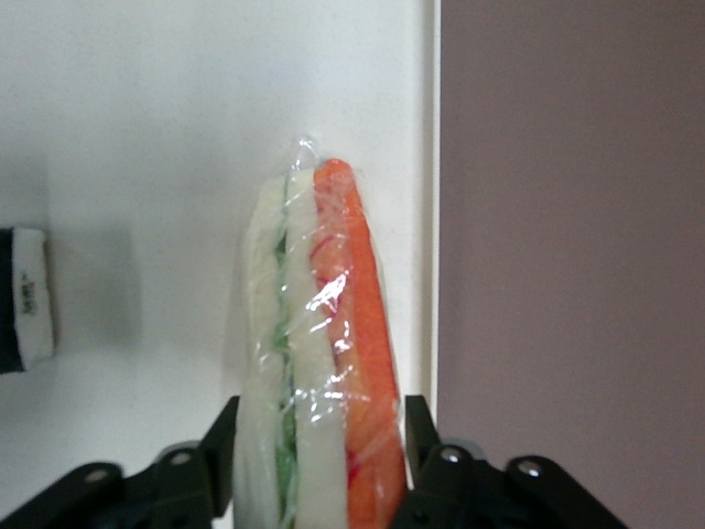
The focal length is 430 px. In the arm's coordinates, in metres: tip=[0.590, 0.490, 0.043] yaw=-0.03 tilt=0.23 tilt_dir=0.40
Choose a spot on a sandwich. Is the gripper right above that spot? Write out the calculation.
Sandwich: at (320, 364)
Where the gripper would land: (330, 410)
Offset right in the image ≈ -0.006 m
Offset up in the image ≈ 0.024 m
Image right, in the arm's axes = (cos(yaw), sin(yaw)) = (cos(-0.03), sin(-0.03)) = (1.000, -0.030)
Image up, in the arm's axes = (-sin(yaw), cos(yaw)) = (0.030, 1.000)
Move = offset right × image right + offset up × image up = -0.006 × (1.000, -0.030) + 0.024 × (0.030, 1.000) = (-0.005, 0.024) m
Goal = tip + move = (0.590, 0.490) + (-0.005, 0.024) = (0.585, 0.514) m
Distance to move = √((-0.005)² + 0.024²) = 0.025 m
Lined up (within 0.02 m)? 0.025 ≥ 0.02, so no
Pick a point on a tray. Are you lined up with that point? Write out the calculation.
Tray: at (165, 165)
Where the gripper would land: (330, 410)
Offset right in the image ≈ -0.064 m
Offset up in the image ≈ 0.098 m
Image right, in the arm's axes = (cos(yaw), sin(yaw)) = (cos(-0.03), sin(-0.03)) = (1.000, -0.030)
Image up, in the arm's axes = (-sin(yaw), cos(yaw)) = (0.030, 1.000)
Move = offset right × image right + offset up × image up = -0.064 × (1.000, -0.030) + 0.098 × (0.030, 1.000) = (-0.061, 0.100) m
Goal = tip + move = (0.590, 0.490) + (-0.061, 0.100) = (0.529, 0.590) m
Distance to move = √((-0.061)² + 0.100²) = 0.117 m
Lined up (within 0.02 m)? 0.117 ≥ 0.02, so no
